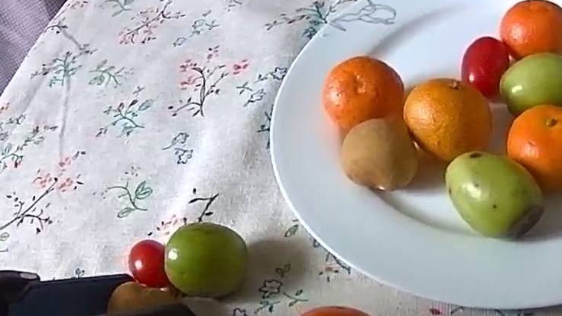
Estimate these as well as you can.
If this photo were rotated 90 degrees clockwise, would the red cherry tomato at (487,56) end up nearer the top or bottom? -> bottom
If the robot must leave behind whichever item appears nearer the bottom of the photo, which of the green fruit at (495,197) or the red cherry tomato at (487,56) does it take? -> the red cherry tomato
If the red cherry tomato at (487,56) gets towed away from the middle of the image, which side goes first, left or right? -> right
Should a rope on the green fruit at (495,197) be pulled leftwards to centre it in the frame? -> yes
